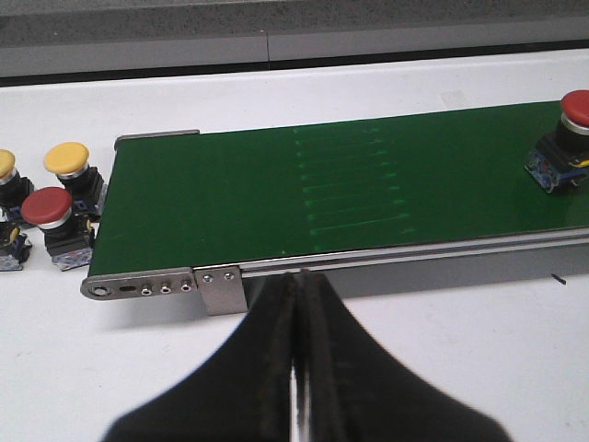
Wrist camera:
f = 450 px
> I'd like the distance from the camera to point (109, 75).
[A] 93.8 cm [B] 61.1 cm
B
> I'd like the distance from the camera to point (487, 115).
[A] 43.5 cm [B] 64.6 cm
A
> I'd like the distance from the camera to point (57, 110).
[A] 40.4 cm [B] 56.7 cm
B
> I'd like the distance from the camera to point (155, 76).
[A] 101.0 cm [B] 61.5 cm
B
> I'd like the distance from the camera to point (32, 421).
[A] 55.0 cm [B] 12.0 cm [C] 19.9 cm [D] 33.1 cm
D
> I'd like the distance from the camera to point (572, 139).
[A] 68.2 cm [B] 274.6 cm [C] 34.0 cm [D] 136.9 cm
C
